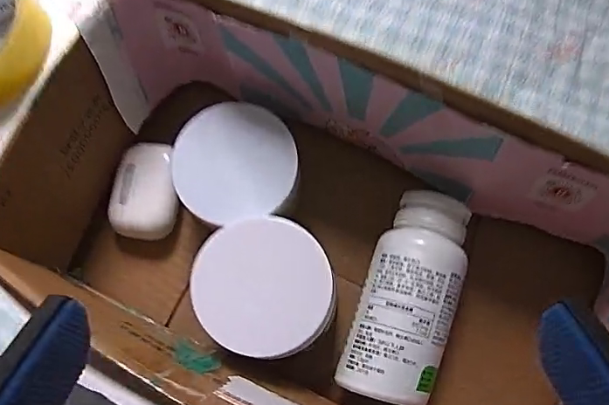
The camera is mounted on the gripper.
- Let's figure out how wide the bottle is. [mm]
- 46 mm
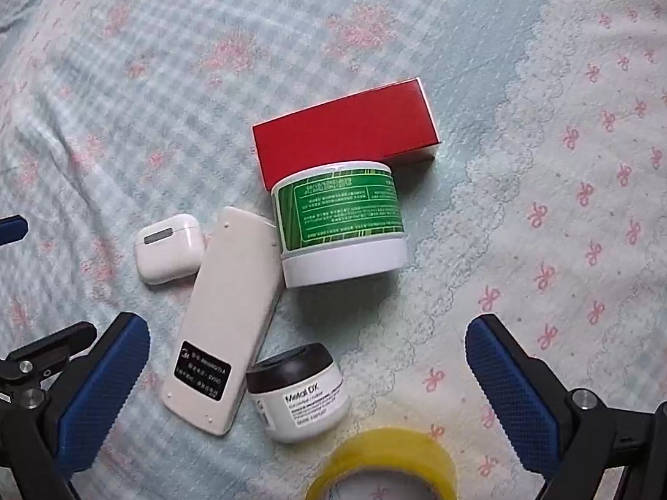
- Let's figure out how wide the green label is. [mm]
- 32 mm
